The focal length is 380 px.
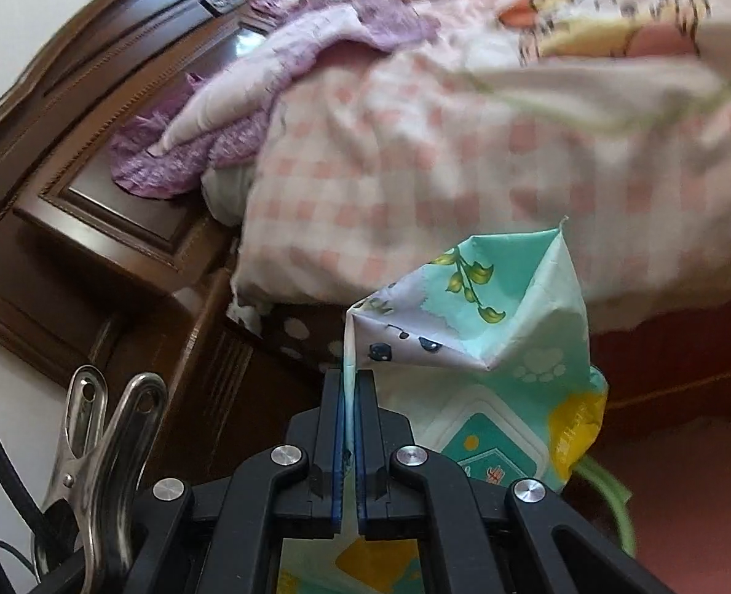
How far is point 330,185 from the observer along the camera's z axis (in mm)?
286

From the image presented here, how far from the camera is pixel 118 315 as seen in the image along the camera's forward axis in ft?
1.83

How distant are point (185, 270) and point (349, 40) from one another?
0.36m

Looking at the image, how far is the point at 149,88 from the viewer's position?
21.91 inches

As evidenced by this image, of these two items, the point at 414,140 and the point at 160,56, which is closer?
the point at 414,140

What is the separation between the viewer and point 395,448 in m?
0.08

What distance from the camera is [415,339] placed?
0.13 metres

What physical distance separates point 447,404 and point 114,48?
0.94 m

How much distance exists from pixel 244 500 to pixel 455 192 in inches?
7.83

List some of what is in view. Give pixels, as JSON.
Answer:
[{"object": "bag", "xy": [499, 356]}]

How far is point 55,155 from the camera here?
42.7 cm

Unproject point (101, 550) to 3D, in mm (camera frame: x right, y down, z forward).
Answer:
(-49, 49, 46)

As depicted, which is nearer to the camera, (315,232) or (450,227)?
(450,227)

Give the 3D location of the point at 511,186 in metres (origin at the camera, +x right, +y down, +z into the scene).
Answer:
(0.082, -0.061, 0.195)

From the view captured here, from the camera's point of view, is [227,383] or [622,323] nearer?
[622,323]

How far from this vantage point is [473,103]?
0.22 metres

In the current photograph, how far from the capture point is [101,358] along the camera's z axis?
0.52 metres

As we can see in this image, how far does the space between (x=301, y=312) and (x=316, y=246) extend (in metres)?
0.10
